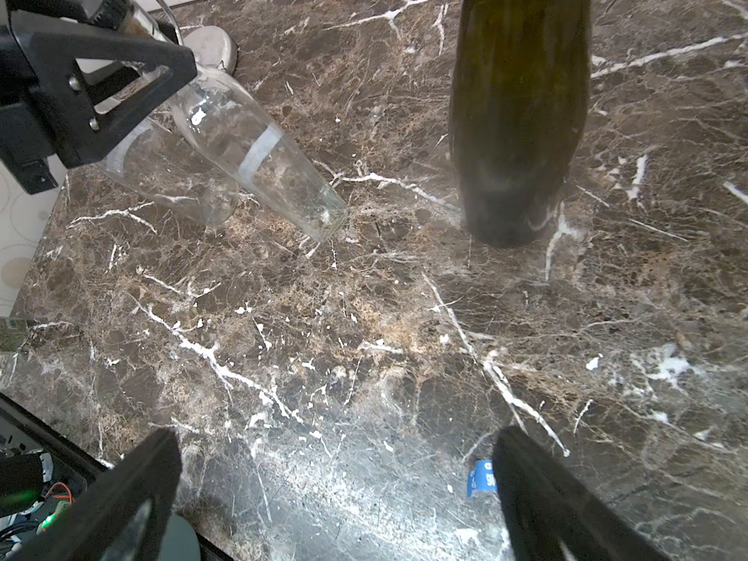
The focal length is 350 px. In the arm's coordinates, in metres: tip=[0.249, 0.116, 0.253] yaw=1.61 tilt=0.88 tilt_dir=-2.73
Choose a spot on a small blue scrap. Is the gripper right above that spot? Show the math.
Small blue scrap: at (481, 481)
Going straight down, the gripper lands at: (449, 402)
Error right in the picture ≈ 0.020 m
Error up in the picture ≈ -0.055 m
Picture right, in the arm's axes = (cos(yaw), sin(yaw)) = (cos(1.61), sin(1.61)) = (-0.039, 0.999)
Picture up, in the arm's axes = (-sin(yaw), cos(yaw)) = (-0.999, -0.039)
Move = error right * picture right + error up * picture up = 0.020 * (-0.039, 0.999) + (-0.055) * (-0.999, -0.039) = (0.054, 0.022) m
Target = tip + move = (0.249, 0.116) + (0.054, 0.022) = (0.303, 0.138) m
Distance to move = sqrt(0.054^2 + 0.022^2) = 0.058 m
Lined up (within 0.02 m)? 0.058 >= 0.02, so no
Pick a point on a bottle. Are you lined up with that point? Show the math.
Bottle: at (215, 116)
Going straight down, the gripper lands at: (449, 402)
Error right in the picture ≈ -0.112 m
Error up in the picture ≈ 0.172 m
Picture right, in the arm's axes = (cos(yaw), sin(yaw)) = (cos(1.61), sin(1.61)) = (-0.039, 0.999)
Picture up, in the arm's axes = (-sin(yaw), cos(yaw)) = (-0.999, -0.039)
Move = error right * picture right + error up * picture up = -0.112 * (-0.039, 0.999) + 0.172 * (-0.999, -0.039) = (-0.167, -0.119) m
Target = tip + move = (0.249, 0.116) + (-0.167, -0.119) = (0.082, -0.003) m
Distance to move = sqrt((-0.167)^2 + (-0.119)^2) = 0.205 m
Lined up (within 0.02 m)? 0.205 >= 0.02, so no
